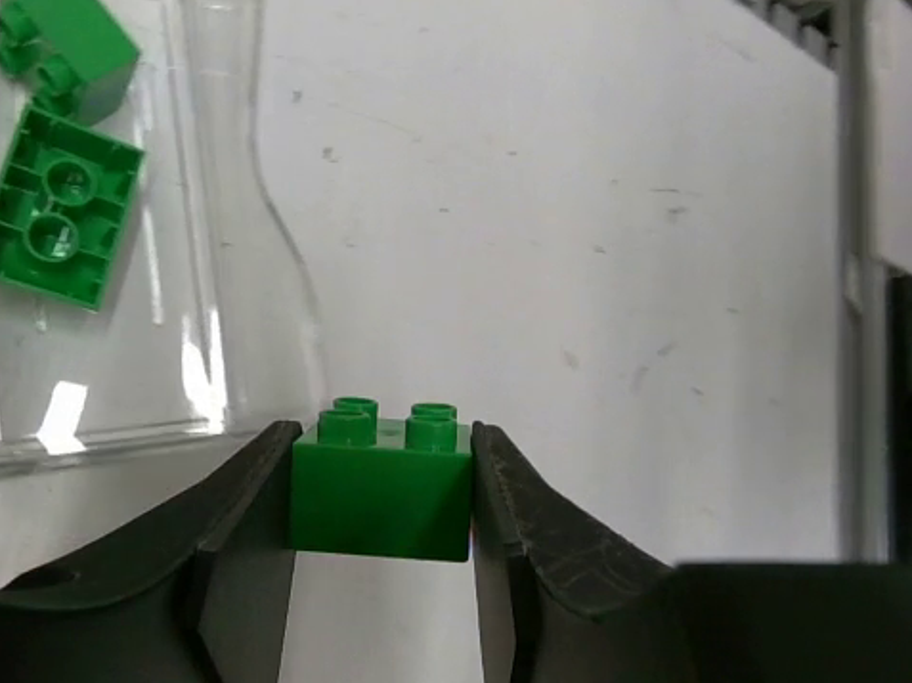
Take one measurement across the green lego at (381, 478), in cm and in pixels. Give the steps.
Physical size ≈ 2.6 cm
Opposite edges: (376, 556), (385, 420)
Size in pixels = sqrt((385 - 376)^2 + (556 - 420)^2) = 136 px
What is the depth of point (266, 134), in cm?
25.5
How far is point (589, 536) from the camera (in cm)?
8.9
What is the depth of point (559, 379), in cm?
30.1
